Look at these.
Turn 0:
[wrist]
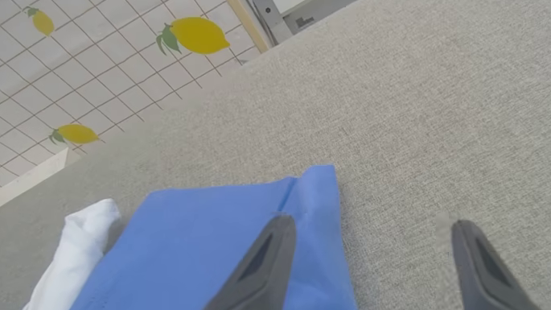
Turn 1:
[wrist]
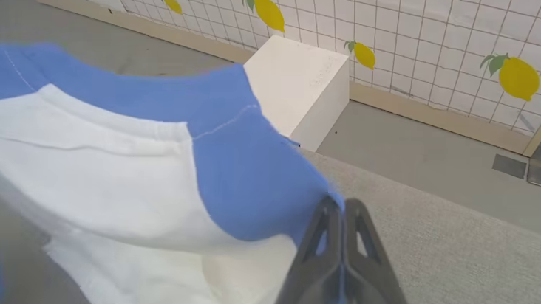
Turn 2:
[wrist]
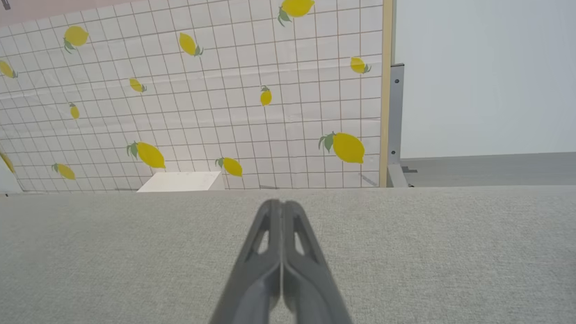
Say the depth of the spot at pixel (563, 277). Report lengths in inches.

10.2

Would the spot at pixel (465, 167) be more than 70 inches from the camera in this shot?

Nope

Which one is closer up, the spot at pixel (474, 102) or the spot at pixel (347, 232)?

spot at pixel (347, 232)

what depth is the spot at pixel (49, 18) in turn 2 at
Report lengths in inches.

33.3

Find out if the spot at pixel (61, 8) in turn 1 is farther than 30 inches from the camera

Yep

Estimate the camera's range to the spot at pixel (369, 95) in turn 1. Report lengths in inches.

34.8

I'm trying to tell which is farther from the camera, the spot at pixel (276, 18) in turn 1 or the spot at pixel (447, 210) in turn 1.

spot at pixel (276, 18) in turn 1

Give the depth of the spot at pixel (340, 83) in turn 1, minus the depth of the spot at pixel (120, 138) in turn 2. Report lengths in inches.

-5.3

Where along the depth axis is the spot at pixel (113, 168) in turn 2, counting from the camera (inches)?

40.7

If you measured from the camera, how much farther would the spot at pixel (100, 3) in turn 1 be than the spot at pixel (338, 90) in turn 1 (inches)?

17.0

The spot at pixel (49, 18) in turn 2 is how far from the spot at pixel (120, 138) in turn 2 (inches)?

13.8

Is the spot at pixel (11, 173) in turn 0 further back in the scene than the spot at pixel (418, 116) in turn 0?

Yep

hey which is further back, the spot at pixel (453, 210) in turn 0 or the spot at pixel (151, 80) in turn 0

spot at pixel (151, 80) in turn 0

